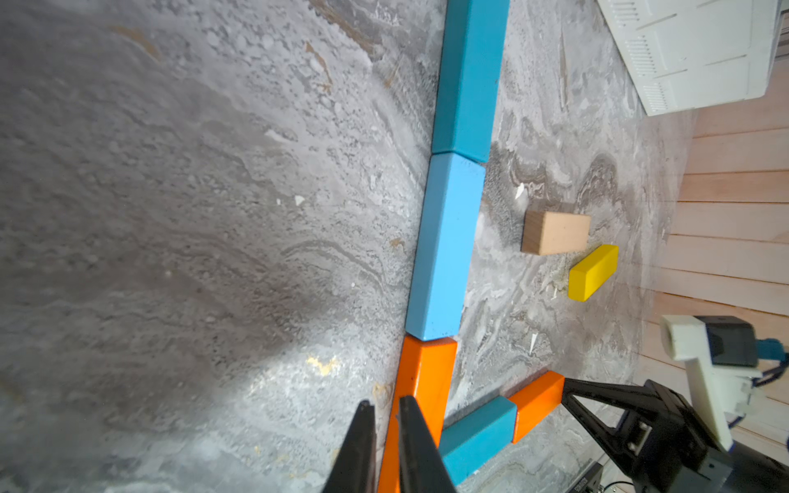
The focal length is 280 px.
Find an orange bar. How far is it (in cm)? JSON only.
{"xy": [425, 358], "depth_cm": 13.9}
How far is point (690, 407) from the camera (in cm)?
24.2
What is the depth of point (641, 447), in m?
0.24
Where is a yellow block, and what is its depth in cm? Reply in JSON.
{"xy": [593, 271], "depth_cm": 26.9}
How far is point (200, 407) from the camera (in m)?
0.09
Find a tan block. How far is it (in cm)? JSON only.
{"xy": [554, 231], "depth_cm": 20.5}
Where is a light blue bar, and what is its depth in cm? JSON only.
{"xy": [456, 175], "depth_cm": 13.2}
